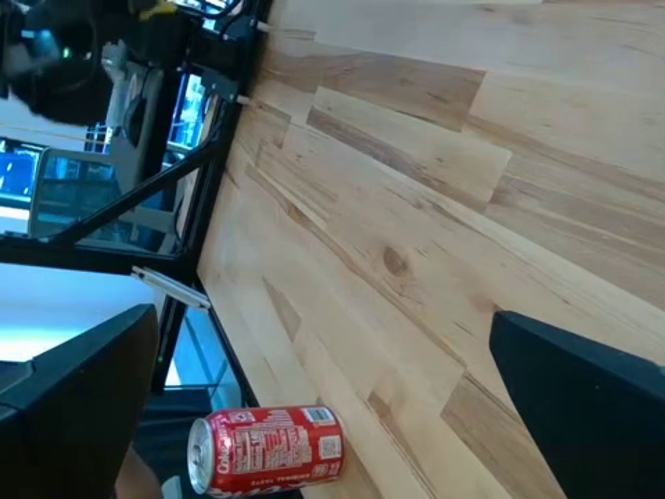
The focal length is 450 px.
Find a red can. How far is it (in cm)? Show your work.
Pixel: (263, 451)
Edge pixels: (189, 455), (342, 448)
Size in pixels = √((342 − 189)² + (455 − 448)²) = 153 px
Real size ≈ 12.9 cm
Depth = focal length × real size ÷ size in pixels = 450 × 12.9 ÷ 153 = 37.9 cm
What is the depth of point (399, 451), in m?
0.335
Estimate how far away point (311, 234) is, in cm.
48.5
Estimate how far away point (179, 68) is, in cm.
64.5
